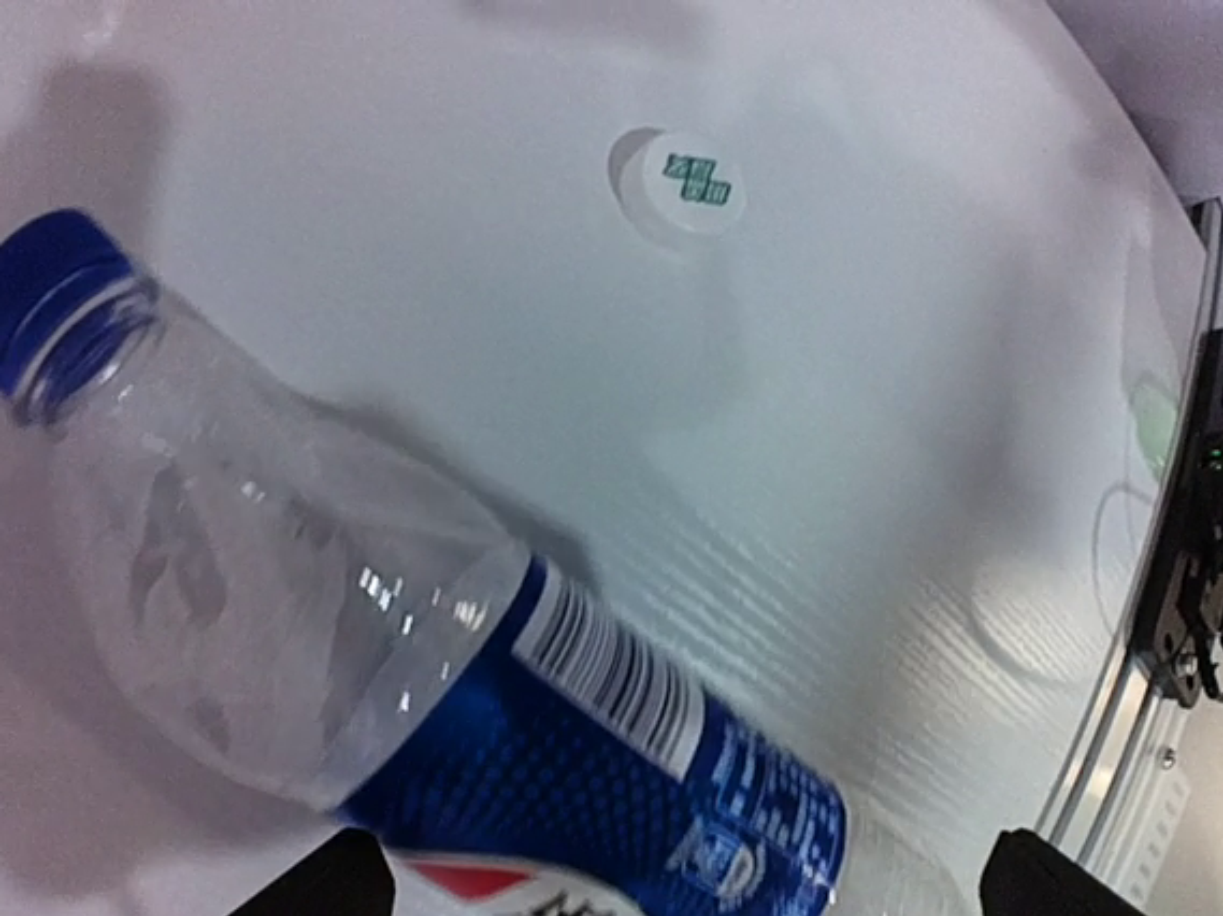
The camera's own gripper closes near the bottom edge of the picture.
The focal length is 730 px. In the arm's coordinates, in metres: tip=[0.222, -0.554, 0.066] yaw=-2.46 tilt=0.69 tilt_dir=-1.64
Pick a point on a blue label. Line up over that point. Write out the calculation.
Blue label: pixel (622, 839)
Going straight down, the gripper lands at: (663, 866)
Offset right in the picture ≈ -0.007 m
Offset up in the picture ≈ 0.006 m
Picture right, in the arm's axes = (cos(yaw), sin(yaw)) = (cos(-2.46), sin(-2.46)) = (-0.777, -0.630)
Picture up, in the arm's axes = (-sin(yaw), cos(yaw)) = (0.630, -0.777)
Move = offset right × picture right + offset up × picture up = -0.007 × (-0.777, -0.630) + 0.006 × (0.630, -0.777) = (0.009, 0.000) m
Goal = tip + move = (0.222, -0.554) + (0.009, 0.000) = (0.231, -0.554) m
Length of the move = √(0.009² + 0.000²) = 0.009 m
Already lined up (within 0.02 m)? 0.009 < 0.02, so yes
